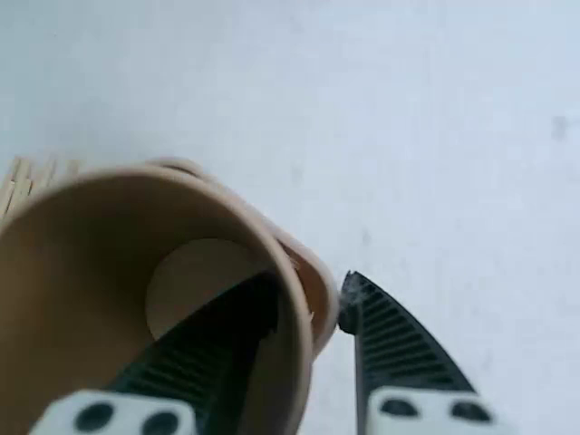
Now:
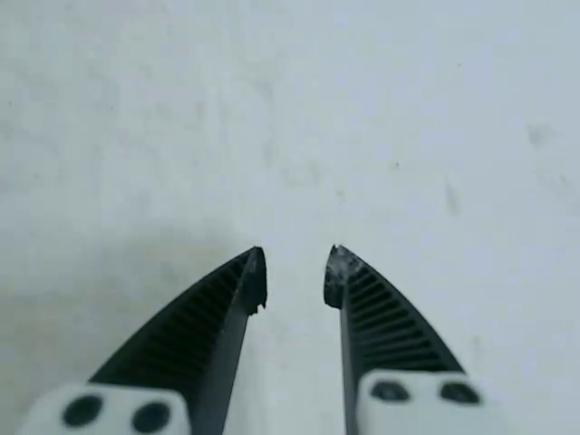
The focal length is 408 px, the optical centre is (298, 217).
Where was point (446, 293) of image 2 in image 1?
out of view
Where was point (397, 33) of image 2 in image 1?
[554, 288]
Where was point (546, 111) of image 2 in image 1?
out of view
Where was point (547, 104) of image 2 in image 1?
out of view
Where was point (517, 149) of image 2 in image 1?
out of view
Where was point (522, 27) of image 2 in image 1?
out of view
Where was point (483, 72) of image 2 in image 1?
out of view
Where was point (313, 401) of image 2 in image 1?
out of view
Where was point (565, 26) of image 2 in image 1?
out of view
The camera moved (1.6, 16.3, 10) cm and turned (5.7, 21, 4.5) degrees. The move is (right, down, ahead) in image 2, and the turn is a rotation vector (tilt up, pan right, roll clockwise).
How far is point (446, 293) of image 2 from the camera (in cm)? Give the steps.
Same point in image 1: out of view, so can't triangulate
Depth ~ 20.0 cm
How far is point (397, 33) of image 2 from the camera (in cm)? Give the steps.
Same point in image 1: (554, 288)
Lens distortion: small
Corrected for the turn = (554, 288) rotated by (-5.7, -21, -4.5) degrees = (386, 305)
Disparity in y = 305 - 33 = 272 px
Pixels from centre = 305 - 217 = 88 px
Depth = (focal length * move down - pixels from centre * move ahead) / disparity = (408 * 16.3 - 88 * 10) / 272 = (6650.4 - 880) / 272 = 5770.4 / 272 = 21.2 cm
